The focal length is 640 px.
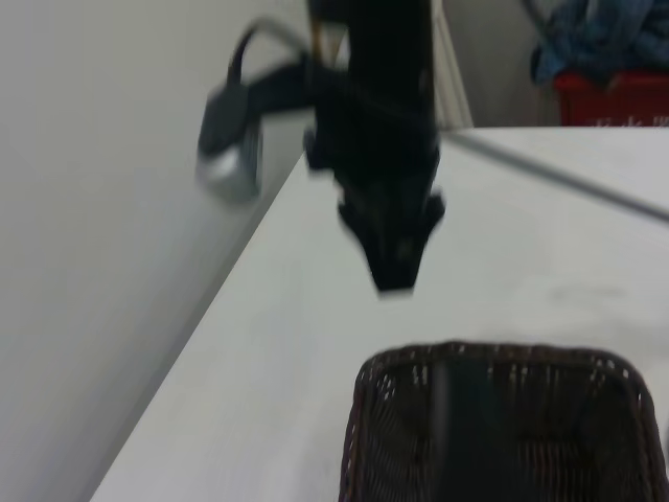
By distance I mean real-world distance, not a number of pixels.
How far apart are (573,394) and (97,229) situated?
539mm

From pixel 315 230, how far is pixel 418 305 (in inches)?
7.54

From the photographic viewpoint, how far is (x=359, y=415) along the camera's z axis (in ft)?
1.795

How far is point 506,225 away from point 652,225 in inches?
5.83

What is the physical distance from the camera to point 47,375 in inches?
27.85

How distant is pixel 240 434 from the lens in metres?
0.668

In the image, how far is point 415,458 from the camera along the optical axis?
0.588 meters

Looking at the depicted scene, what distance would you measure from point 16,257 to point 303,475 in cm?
36.3

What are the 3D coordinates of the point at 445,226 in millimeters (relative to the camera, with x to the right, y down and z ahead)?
(123, -39, 759)

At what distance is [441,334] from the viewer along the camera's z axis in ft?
2.193

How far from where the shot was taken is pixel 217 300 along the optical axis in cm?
79.9

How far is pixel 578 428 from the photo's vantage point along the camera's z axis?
53.8 cm

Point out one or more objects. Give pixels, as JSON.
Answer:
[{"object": "black basket", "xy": [502, 429]}, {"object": "red box", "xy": [617, 94]}]

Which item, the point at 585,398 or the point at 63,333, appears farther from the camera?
the point at 63,333

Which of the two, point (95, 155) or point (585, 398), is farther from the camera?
point (95, 155)

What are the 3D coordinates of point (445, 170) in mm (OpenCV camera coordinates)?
(132, -113, 815)

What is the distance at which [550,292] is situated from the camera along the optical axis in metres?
0.660
